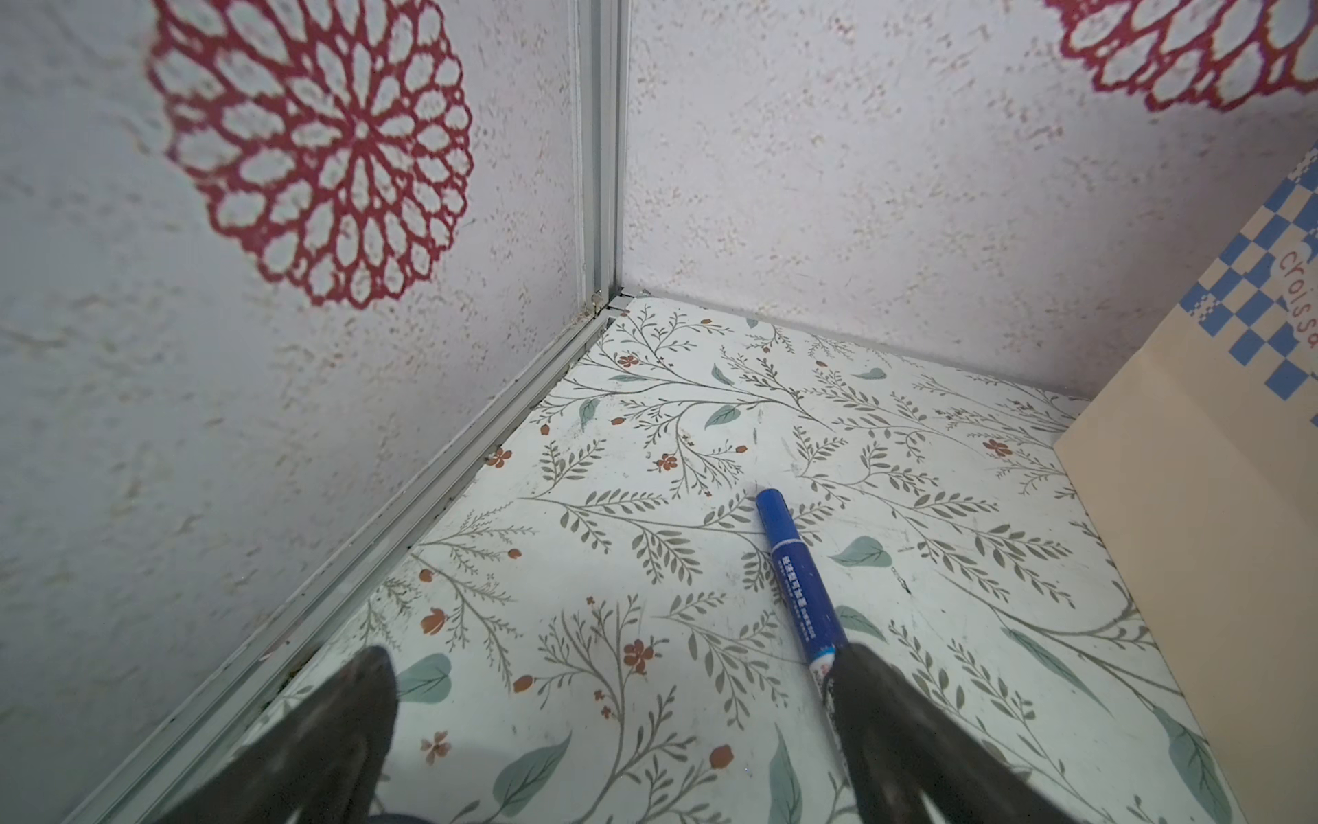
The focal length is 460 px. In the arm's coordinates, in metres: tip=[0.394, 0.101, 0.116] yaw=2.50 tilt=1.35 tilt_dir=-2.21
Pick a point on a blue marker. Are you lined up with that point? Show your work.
Blue marker: at (821, 636)
Where the gripper would land if lowered straight down: (618, 819)
Offset right in the picture ≈ 0.087 m
Offset up in the picture ≈ 0.052 m
Picture right, in the arm's axes = (cos(yaw), sin(yaw)) = (cos(2.50), sin(2.50)) = (-0.801, 0.598)
Picture up, in the arm's axes = (-sin(yaw), cos(yaw)) = (-0.598, -0.801)
Move = offset right · picture right + offset up · picture up = 0.087 · (-0.801, 0.598) + 0.052 · (-0.598, -0.801) = (-0.101, 0.010) m
Target = tip + move = (0.394, 0.101) + (-0.101, 0.010) = (0.293, 0.111) m
Length of the move = √((-0.101)² + 0.010²) = 0.101 m
Lined up (within 0.02 m)? 0.101 ≥ 0.02, so no
